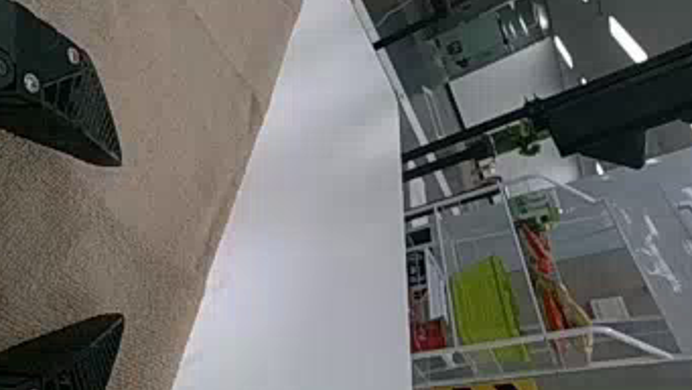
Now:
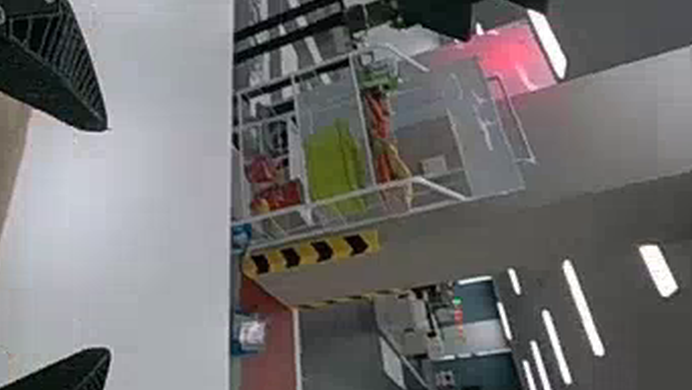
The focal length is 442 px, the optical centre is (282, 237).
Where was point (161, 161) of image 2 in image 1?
[345, 326]
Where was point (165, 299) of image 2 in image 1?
out of view
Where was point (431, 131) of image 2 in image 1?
[601, 267]
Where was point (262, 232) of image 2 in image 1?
hidden
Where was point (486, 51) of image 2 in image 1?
[662, 178]
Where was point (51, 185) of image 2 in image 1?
[238, 377]
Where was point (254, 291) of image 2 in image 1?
out of view
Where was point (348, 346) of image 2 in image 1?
out of view
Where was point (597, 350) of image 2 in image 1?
out of view
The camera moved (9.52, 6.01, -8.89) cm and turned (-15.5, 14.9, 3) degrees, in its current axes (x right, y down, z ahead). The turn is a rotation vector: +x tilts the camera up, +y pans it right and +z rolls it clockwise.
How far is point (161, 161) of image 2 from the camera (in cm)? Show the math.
In image 1: (345, 326)
Lens distortion: small
With the camera's turn undone = (345, 326) rotated by (15.5, -14.9, -3) degrees = (230, 204)
Disparity in x = 230 - 161 = 69 px
Pixels from centre = 230 - 282 = -52 px
Depth = (focal length * move right - pixels from centre * move ahead) / disparity = (442 * 9.52 - (-52) * (-8.89)) / 69 = (4207.84 - 462.28) / 69 = 3745.56 / 69 = 54.3 cm
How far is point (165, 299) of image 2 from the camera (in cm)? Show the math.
In image 1: out of view, so can't triangulate
Estimated depth: about 48.2 cm
